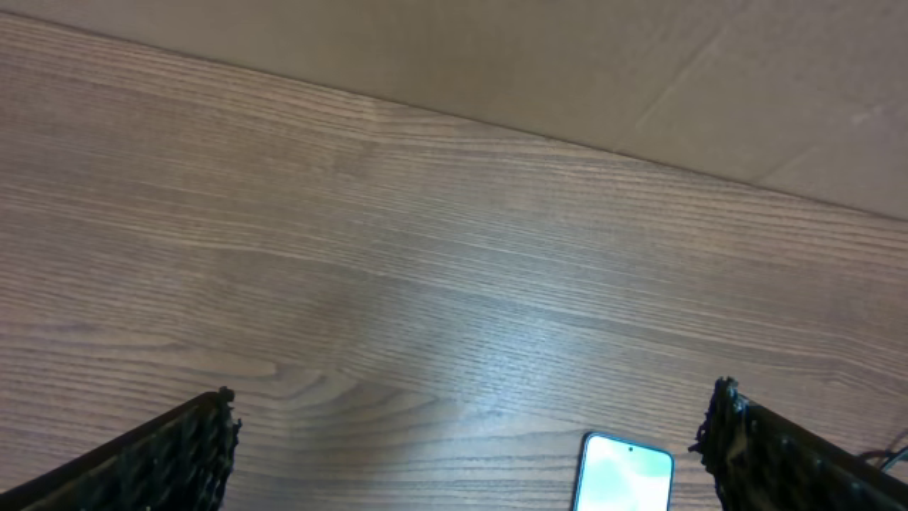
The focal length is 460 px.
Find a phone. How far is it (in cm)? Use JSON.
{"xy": [622, 476], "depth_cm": 37.0}
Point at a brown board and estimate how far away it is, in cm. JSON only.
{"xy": [569, 57], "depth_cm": 34.4}
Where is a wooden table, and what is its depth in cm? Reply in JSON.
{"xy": [424, 256], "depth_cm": 40.6}
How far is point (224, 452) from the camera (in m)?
0.086
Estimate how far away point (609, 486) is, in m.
0.368
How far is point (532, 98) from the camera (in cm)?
39.9
